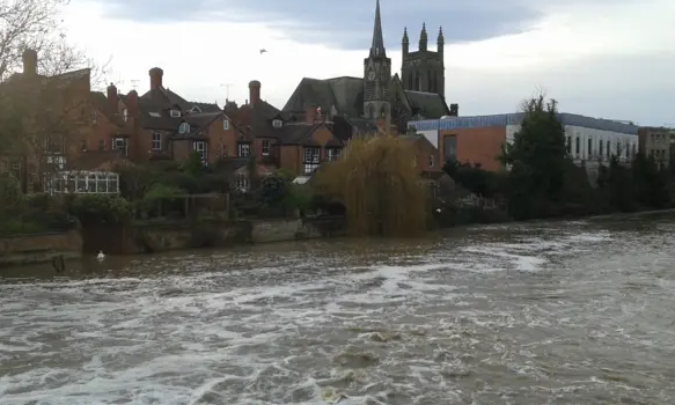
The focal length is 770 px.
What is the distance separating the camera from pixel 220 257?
3148 cm

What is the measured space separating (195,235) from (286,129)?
25.2 m

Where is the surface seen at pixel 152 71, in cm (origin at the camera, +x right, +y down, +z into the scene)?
(-1470, -1043, 6129)

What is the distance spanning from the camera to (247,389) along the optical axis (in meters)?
12.0

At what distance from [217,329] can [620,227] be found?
36519 mm

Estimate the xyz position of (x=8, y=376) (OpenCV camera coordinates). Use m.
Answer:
(-5.48, 2.90, 12.84)

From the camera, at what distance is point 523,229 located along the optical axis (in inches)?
1806

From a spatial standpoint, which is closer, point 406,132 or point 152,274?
point 152,274

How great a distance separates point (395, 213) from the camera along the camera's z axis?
39666mm

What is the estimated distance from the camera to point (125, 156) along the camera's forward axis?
1931 inches

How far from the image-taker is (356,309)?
1890 cm

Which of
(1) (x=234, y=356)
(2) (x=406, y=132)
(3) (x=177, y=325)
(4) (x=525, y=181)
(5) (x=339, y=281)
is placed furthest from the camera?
(2) (x=406, y=132)

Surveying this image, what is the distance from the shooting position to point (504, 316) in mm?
17944

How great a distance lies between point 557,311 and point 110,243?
19.7 m

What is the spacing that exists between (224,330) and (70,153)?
78.3 ft

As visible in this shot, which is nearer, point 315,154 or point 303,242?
point 303,242

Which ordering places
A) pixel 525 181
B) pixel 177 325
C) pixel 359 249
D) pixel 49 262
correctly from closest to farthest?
pixel 177 325 < pixel 49 262 < pixel 359 249 < pixel 525 181

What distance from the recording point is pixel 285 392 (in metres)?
11.7

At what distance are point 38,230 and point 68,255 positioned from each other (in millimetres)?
1486

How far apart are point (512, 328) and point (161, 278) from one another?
12.7 metres

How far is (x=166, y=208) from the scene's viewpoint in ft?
120

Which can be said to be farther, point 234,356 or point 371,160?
point 371,160

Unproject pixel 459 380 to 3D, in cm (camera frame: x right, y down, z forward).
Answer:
(196, 286, 1245)
